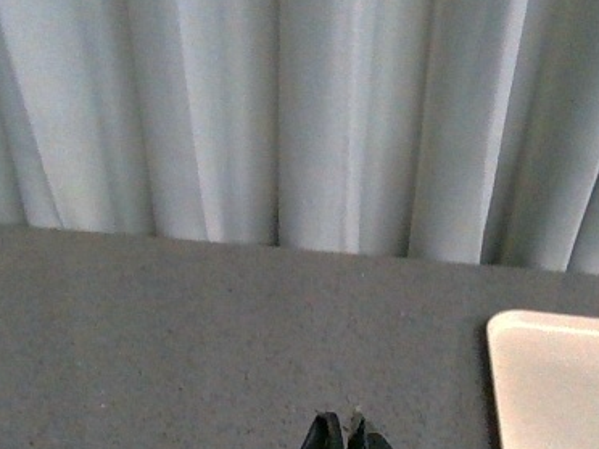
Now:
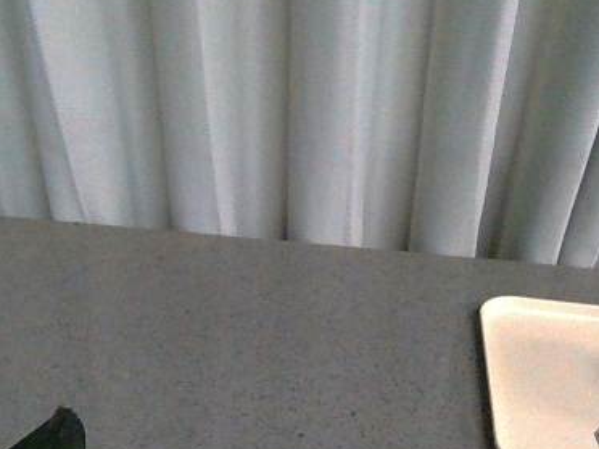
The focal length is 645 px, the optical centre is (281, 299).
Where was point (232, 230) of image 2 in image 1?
[219, 233]
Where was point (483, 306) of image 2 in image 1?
[490, 322]
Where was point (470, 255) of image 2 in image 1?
[475, 261]
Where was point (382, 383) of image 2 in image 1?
[381, 413]
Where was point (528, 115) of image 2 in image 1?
[537, 112]
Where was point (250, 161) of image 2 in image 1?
[237, 163]
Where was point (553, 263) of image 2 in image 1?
[563, 269]
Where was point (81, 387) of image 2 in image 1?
[52, 421]
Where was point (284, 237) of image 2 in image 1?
[275, 241]
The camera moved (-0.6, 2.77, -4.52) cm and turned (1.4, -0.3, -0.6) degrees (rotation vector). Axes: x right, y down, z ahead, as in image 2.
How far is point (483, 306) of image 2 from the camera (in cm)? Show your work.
In image 1: (490, 322)
Lens distortion: small
Corrected for the turn = (490, 322) rotated by (-1.4, 0.3, 0.6) degrees = (494, 340)
Disparity in y = 340 - 306 = 34 px
Pixels from centre = 340 - 299 = 41 px
Depth = (focal length · move down - pixels from centre · move ahead) / disparity = (645 · 2.77 - 41 · (-4.52)) / 34 = (1786.65 - (-185.32)) / 34 = 1971.97 / 34 = 58.0 cm
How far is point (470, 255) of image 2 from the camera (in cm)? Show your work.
In image 1: (475, 261)
Lens distortion: small
Corrected for the turn = (475, 261) rotated by (-1.4, 0.3, 0.6) degrees = (479, 279)
Disparity in y = 279 - 255 = 24 px
Pixels from centre = 279 - 299 = -20 px
Depth = (focal length · move down - pixels from centre · move ahead) / disparity = (645 · 2.77 - (-20) · (-4.52)) / 24 = (1786.65 - 90.4) / 24 = 1696.25 / 24 = 70.7 cm
